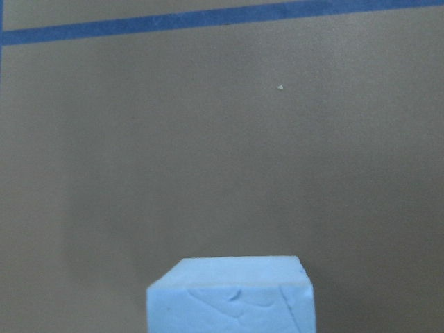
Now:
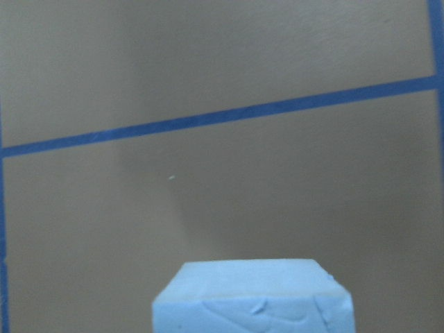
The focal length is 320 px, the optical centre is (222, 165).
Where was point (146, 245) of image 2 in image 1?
[216, 199]
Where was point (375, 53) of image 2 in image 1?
out of view
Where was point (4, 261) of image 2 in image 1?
out of view
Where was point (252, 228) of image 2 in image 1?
[387, 181]
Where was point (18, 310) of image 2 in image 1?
out of view
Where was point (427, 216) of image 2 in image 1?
out of view
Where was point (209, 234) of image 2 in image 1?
[319, 187]
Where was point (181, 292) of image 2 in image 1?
moved
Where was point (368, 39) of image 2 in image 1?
out of view
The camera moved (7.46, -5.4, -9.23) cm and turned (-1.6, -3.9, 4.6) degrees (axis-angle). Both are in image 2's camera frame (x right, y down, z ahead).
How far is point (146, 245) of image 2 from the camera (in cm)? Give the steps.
In image 1: (216, 199)
Lens distortion: small
With the camera's turn undone = (216, 199) rotated by (1.6, 3.9, -4.6) degrees = (240, 190)
Disparity in x = 240 - 146 = 94 px
Pixels from centre = 240 - 222 = 18 px
Depth = (focal length × move right - pixels from centre × move ahead) / disparity = (320 × 7.46 - 18 × (-9.23)) / 94 = (2387.2 - (-166.14)) / 94 = 2553.34 / 94 = 27.2 cm
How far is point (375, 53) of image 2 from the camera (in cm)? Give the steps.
In image 1: out of view, so can't triangulate
Depth by eye ≈ 24.2 cm
